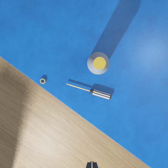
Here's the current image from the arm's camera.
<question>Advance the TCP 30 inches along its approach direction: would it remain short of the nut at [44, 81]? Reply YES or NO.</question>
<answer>NO.</answer>
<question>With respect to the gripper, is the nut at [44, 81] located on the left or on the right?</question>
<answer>Left.</answer>
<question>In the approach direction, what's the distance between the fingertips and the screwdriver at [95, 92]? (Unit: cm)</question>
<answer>41.2 centimetres.</answer>
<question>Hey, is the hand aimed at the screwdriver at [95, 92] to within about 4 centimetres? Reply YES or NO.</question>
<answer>YES.</answer>
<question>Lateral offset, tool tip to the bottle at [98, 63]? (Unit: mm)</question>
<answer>Right by 17 millimetres.</answer>
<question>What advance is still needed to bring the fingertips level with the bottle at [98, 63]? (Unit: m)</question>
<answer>0.278 metres.</answer>
